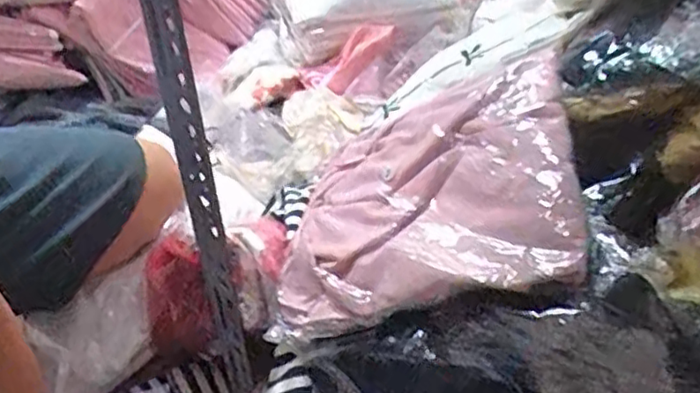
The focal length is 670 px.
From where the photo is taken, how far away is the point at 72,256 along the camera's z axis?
0.631 metres

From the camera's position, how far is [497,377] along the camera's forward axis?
405 millimetres

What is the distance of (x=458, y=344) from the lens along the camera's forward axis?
424 mm

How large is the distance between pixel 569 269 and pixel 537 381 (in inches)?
2.72

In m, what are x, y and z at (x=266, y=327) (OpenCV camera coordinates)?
(-0.064, 0.101, 0.515)

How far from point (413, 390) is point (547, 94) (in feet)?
0.763

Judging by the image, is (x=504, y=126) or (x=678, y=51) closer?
(x=678, y=51)

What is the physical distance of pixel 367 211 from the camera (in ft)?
1.695

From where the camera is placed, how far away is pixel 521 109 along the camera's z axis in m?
0.491

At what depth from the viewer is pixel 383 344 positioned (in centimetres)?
46.0

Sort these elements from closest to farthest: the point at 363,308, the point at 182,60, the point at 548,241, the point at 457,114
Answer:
the point at 548,241, the point at 363,308, the point at 457,114, the point at 182,60

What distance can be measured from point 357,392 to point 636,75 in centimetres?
29.6

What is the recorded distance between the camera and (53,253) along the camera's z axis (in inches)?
24.90

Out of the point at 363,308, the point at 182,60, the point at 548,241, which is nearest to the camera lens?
the point at 548,241

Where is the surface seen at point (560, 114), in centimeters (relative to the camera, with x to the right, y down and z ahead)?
(15.4, -6.0, 49.1)

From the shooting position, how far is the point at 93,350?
0.588 metres

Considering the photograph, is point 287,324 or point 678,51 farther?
point 287,324

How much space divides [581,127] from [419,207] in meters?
0.132

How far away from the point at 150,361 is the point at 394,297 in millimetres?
314

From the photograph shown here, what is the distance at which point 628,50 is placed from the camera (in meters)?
0.487

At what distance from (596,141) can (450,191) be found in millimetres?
112

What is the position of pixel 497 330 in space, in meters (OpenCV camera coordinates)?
(0.090, 0.082, 0.408)

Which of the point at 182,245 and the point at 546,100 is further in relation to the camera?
the point at 182,245
